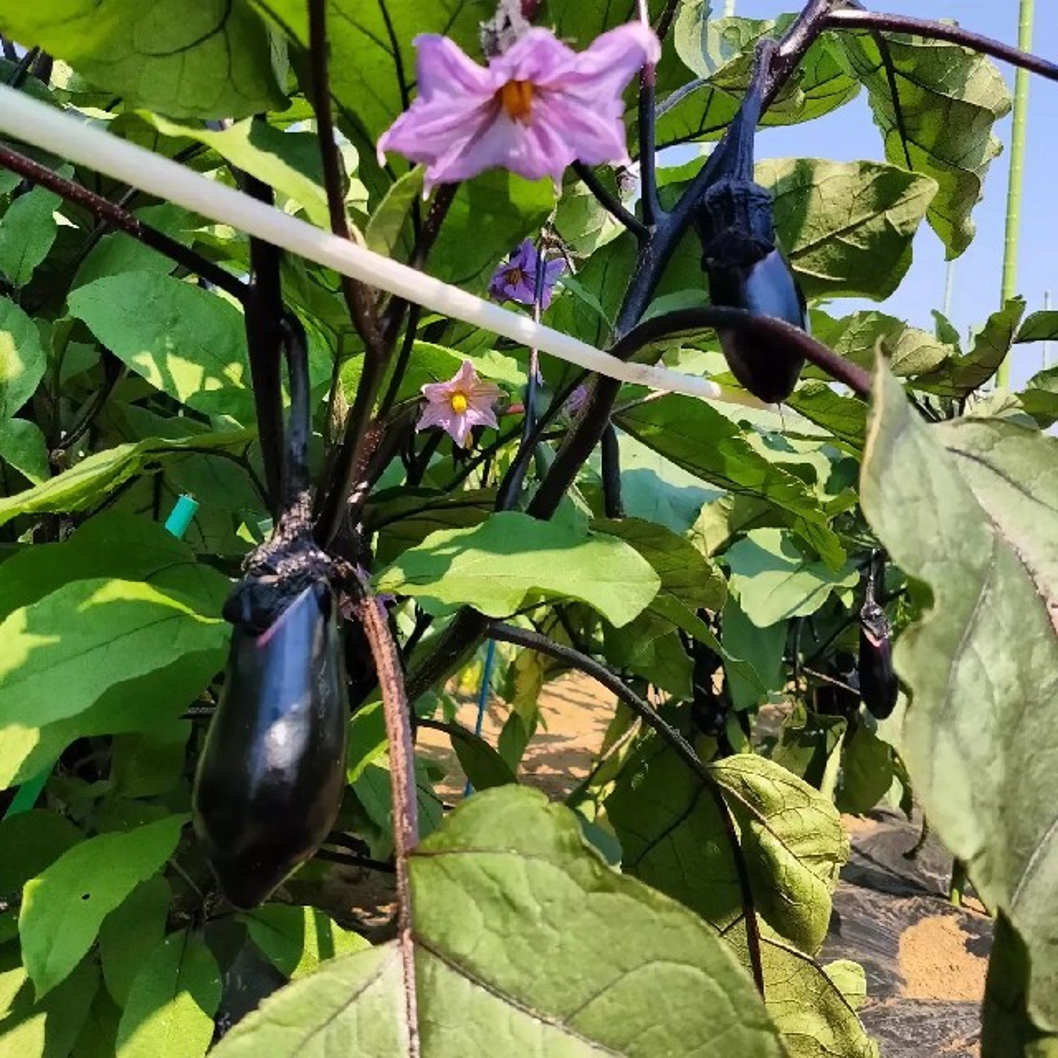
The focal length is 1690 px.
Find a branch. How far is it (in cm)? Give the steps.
Location: (397, 791)
Endpoints: (371, 595), (417, 1055)
Size in pixels = √((417 − 371)² + (1055 − 595)²) = 462 px
Real size ≈ 14.1 cm
Depth = focal length × real size ÷ size in pixels = 1690 × 14.1 ÷ 462 = 51.6 cm
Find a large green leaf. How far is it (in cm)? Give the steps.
Location: (523, 567)
Endpoints: (384, 571), (658, 577)
Size in pixels = √((658 − 384)² + (577 − 571)²) = 274 px
Real size ≈ 9.9 cm
Depth = focal length × real size ÷ size in pixels = 1690 × 9.9 ÷ 274 = 61.1 cm
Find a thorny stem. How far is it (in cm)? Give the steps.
Location: (668, 738)
Endpoints: (500, 622), (761, 992)
Size in pixels = √((761 − 500)² + (992 − 622)²) = 453 px
Real size ≈ 21.3 cm
Depth = focal length × real size ÷ size in pixels = 1690 × 21.3 ÷ 453 = 79.5 cm
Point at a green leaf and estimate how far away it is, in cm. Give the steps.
Location: (508, 986)
Endpoints: (220, 1045), (726, 951)
Size in pixels = √((726 − 220)² + (1045 − 951)²) = 515 px
Real size ≈ 14.9 cm
Depth = focal length × real size ÷ size in pixels = 1690 × 14.9 ÷ 515 = 48.9 cm
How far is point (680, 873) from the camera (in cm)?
87.5
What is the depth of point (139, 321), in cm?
71.7
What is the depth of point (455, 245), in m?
0.58
